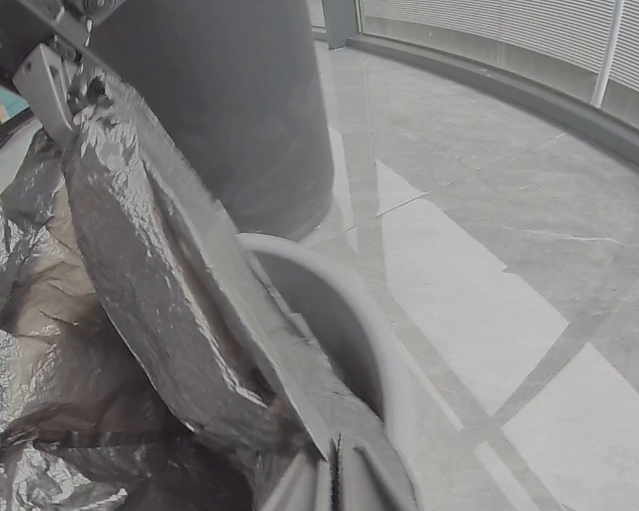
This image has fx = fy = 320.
What is the direct line distance between the spot at pixel (541, 208) and the spot at pixel (415, 154)? In centimetres, please. Number only. -> 26.9
Tell me the distance from the viewpoint to the spot at pixel (551, 42). In centimetres, please. Number only. -> 61.0
Which object lies further away from the lens, the spot at pixel (398, 64) or the spot at pixel (404, 319)? -> spot at pixel (398, 64)
